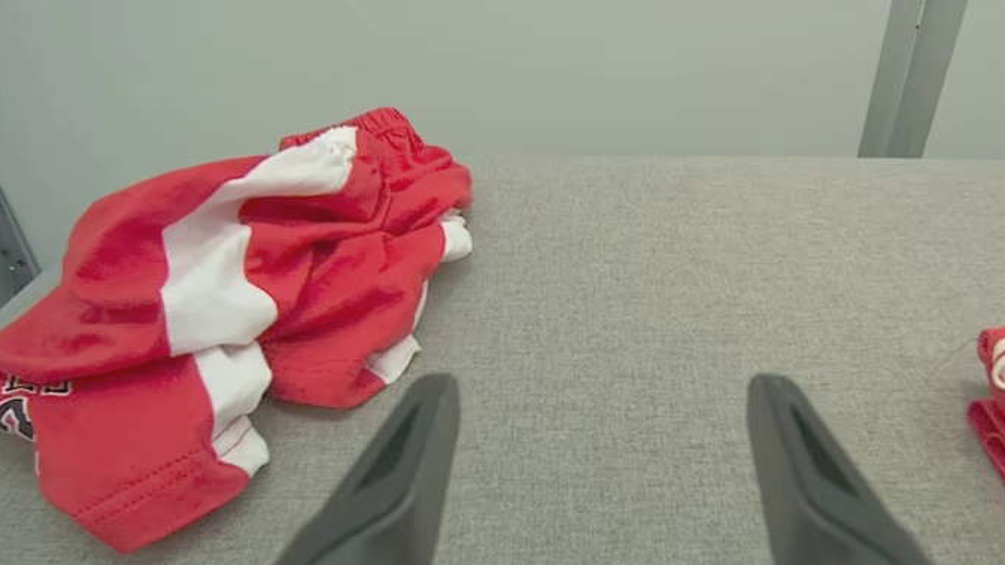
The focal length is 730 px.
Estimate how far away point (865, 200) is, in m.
0.41
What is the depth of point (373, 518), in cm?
7.8
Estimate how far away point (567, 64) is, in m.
0.73
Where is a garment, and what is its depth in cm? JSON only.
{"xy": [248, 267], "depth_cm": 26.9}
